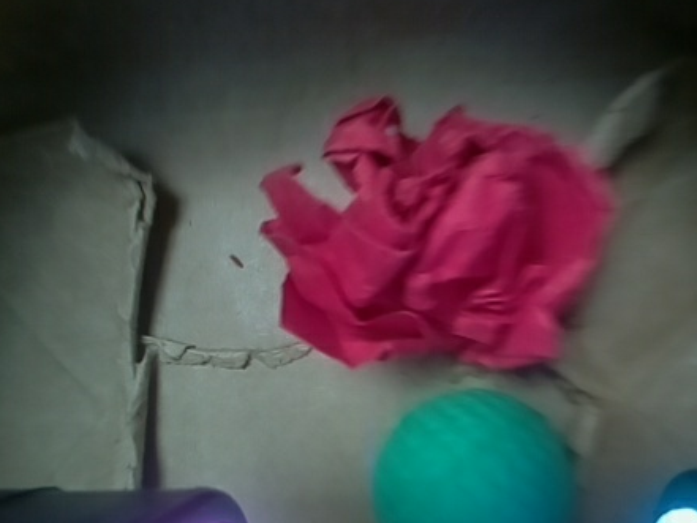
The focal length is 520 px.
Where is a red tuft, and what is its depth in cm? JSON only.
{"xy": [443, 256], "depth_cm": 8.4}
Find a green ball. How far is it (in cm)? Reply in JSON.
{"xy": [476, 487], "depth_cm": 8.7}
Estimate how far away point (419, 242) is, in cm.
8.2
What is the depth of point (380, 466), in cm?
9.7
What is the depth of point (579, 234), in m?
0.086
